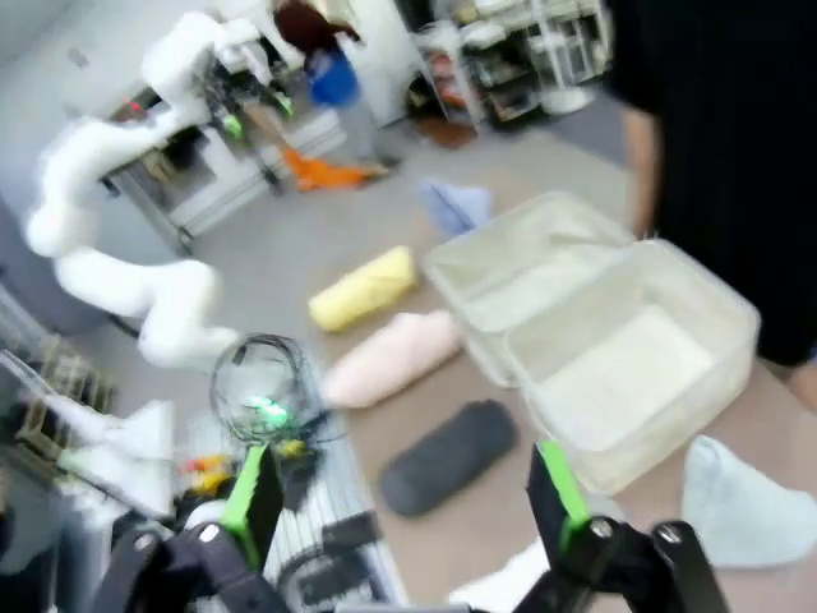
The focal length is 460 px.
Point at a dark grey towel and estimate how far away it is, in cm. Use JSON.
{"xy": [447, 456], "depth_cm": 59.1}
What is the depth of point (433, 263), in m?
0.765
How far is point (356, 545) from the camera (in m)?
0.763
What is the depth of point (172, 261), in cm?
401.7
